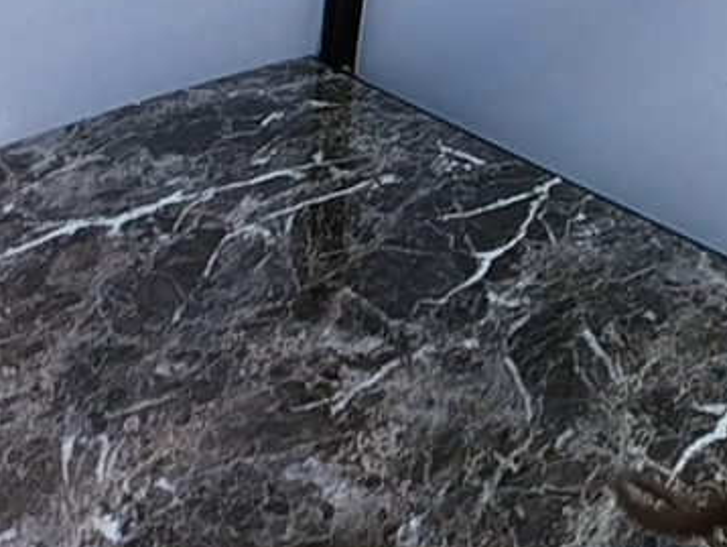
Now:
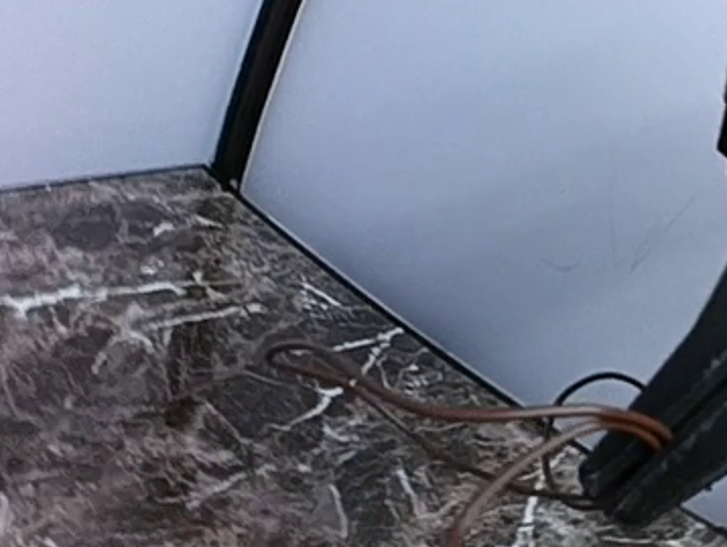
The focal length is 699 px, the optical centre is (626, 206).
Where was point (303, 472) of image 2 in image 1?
[470, 348]
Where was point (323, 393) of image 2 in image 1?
[482, 257]
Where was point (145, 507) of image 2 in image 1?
[277, 419]
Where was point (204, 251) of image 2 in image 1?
[321, 131]
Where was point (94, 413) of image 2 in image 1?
[208, 321]
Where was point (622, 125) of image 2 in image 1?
out of view
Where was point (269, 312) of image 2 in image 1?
[404, 181]
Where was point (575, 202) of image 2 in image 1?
out of view
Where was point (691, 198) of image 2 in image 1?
out of view
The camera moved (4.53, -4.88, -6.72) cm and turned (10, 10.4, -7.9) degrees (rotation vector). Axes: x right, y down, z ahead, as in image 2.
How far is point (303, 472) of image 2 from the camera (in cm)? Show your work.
Same point in image 1: (470, 348)
Lens distortion: too large to triangulate
Estimated depth ≈ 37.0 cm
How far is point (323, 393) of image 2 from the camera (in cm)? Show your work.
Same point in image 1: (482, 257)
Lens distortion: too large to triangulate
Estimated depth ≈ 44.5 cm
